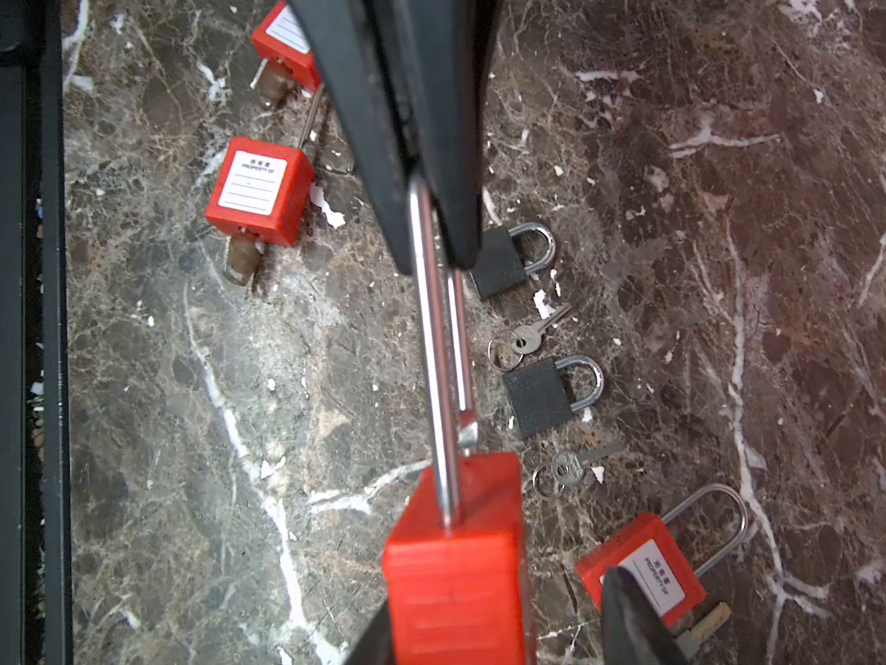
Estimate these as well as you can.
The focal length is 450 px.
I'm trying to tell which is farther from the camera, the key located at (526, 340) or the red padlock located at (642, 548).

the key

The black padlock located at (544, 409) — how long is it? In centimeters, please.

5.3cm

How far away from the viewer does the black padlock located at (544, 409) sit? In centimeters, please.

22.6cm

